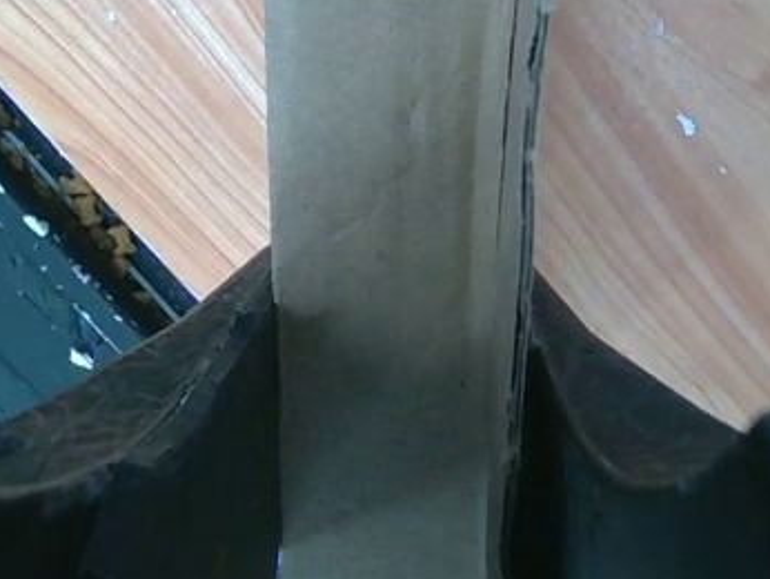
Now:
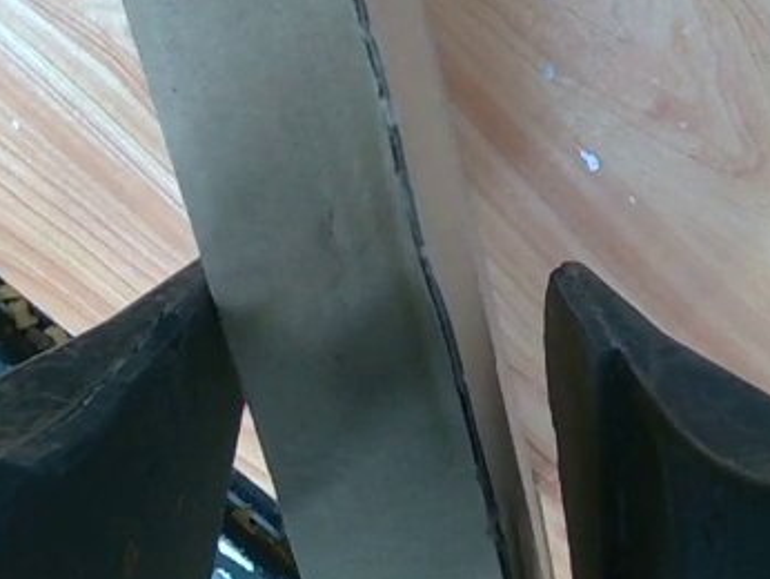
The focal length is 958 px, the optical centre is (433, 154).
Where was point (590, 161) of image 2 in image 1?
[686, 125]
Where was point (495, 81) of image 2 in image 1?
[601, 30]
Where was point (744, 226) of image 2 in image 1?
out of view
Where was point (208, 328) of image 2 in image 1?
on the gripper
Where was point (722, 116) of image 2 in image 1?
out of view
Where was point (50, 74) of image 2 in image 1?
out of view
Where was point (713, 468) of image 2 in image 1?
on the gripper
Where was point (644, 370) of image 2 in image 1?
on the gripper
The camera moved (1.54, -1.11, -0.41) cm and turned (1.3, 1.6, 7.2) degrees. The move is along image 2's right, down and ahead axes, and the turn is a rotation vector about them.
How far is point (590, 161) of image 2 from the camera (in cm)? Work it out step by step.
In image 1: (686, 125)
Lens distortion: small
With the camera's turn undone = (686, 125) rotated by (-1.3, -1.6, -7.2) degrees = (653, 117)
Shift in x = 653 − 590 = 63 px
Pixels from centre = 653 − 433 = 220 px
Depth = (focal length × move right − pixels from centre × move ahead) ÷ shift = (958 × 1.54 − 220 × (-0.41)) ÷ 63 = (1475.32 − (-90.2)) ÷ 63 = 1565.52 ÷ 63 = 24.8 cm
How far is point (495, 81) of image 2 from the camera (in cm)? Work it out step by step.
In image 1: (601, 30)
Lens distortion: small
With the camera's turn undone = (601, 30) rotated by (-1.3, -1.6, -7.2) degrees = (558, 34)
Shift in x = 558 − 495 = 63 px
Pixels from centre = 558 − 433 = 125 px
Depth = (focal length × move right − pixels from centre × move ahead) ÷ shift = (958 × 1.54 − 125 × (-0.41)) ÷ 63 = (1475.32 − (-51.25)) ÷ 63 = 1526.57 ÷ 63 = 24.2 cm
